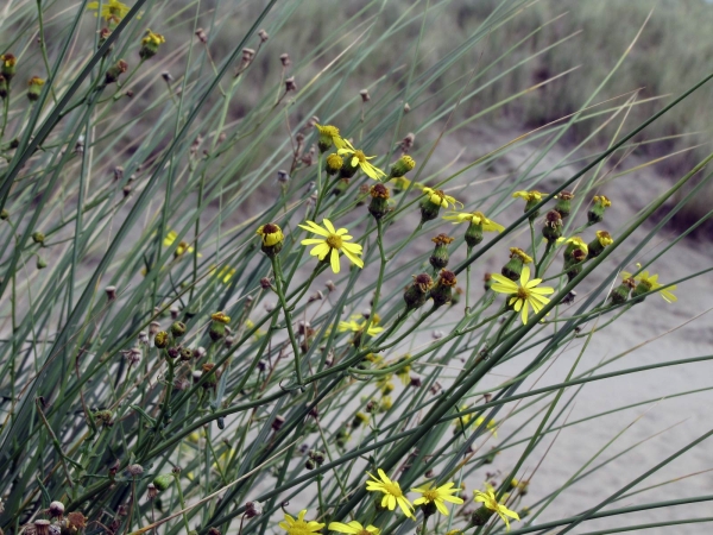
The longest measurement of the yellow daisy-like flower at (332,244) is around 2.3 centimetres.
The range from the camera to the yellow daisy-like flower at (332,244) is 39.3 centimetres.
